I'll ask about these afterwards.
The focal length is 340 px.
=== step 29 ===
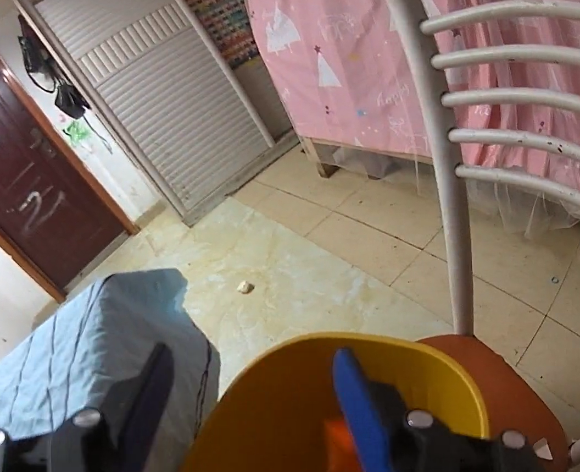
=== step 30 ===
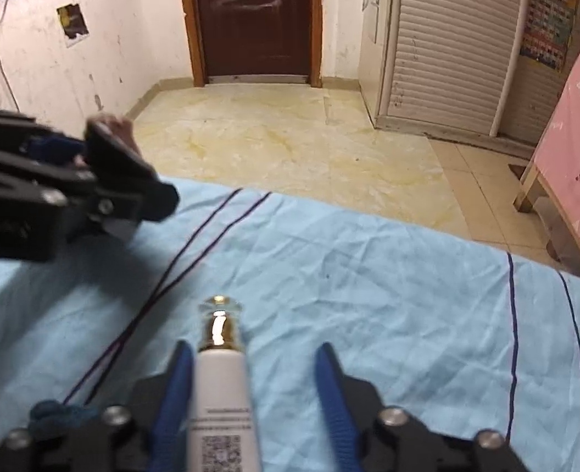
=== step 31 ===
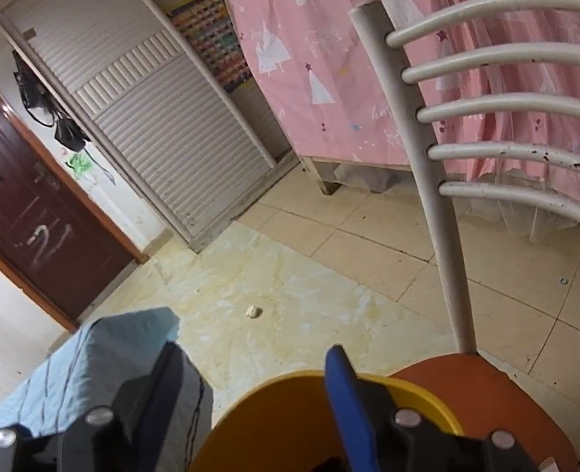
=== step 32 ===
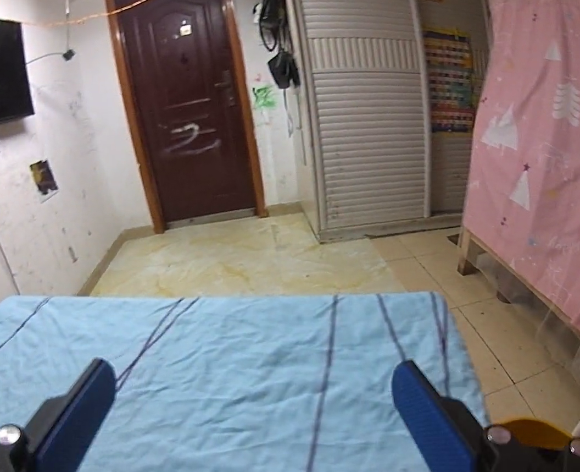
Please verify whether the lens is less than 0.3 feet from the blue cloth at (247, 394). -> No
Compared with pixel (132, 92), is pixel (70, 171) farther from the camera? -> No
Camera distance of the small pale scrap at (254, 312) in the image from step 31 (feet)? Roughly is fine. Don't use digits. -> Five feet
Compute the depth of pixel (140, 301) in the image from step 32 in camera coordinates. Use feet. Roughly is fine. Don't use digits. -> One foot
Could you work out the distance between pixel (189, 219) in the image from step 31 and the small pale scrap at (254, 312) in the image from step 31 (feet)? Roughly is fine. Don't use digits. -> Three feet
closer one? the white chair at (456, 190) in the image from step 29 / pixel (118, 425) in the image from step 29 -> Pixel (118, 425) in the image from step 29
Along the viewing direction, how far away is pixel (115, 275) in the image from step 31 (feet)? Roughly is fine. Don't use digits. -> Eight feet
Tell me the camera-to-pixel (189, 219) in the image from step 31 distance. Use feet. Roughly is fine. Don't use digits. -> Seven feet
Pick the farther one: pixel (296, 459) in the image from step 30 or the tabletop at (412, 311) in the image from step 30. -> The tabletop at (412, 311) in the image from step 30
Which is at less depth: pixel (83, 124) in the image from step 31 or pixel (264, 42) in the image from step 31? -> Pixel (264, 42) in the image from step 31
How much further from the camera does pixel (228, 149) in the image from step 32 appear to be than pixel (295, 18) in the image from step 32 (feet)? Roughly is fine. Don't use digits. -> Three feet
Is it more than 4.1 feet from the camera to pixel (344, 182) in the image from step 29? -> Yes
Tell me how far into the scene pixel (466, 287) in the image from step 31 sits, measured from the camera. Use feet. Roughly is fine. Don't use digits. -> One foot
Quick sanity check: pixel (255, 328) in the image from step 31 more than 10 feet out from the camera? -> No
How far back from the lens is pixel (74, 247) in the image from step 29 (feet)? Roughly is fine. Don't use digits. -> Seven feet
